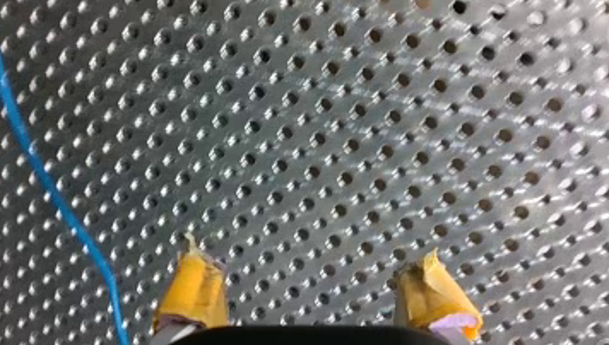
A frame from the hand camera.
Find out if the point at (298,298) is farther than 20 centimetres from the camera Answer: Yes
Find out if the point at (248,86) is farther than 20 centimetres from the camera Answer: Yes
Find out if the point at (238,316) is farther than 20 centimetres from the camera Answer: Yes
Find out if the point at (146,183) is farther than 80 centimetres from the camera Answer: No
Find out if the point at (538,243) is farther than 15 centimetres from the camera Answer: Yes
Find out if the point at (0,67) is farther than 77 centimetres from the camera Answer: No
